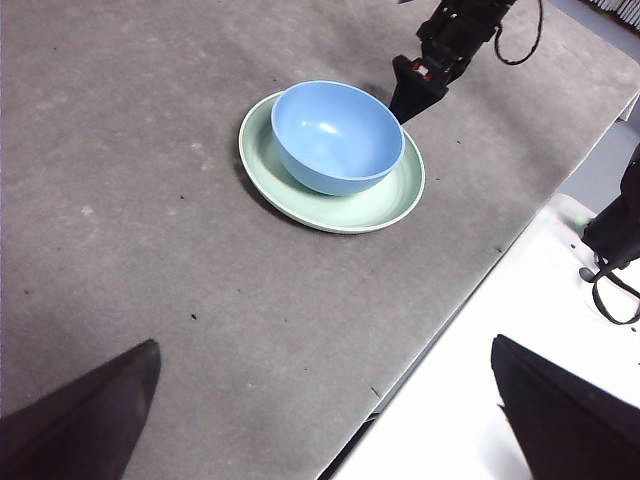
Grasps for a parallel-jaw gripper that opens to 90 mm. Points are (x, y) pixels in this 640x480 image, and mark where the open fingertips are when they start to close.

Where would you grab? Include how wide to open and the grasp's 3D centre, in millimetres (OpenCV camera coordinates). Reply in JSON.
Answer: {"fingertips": [[249, 139], [299, 145]], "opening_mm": 50, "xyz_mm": [-54, -100, 461]}

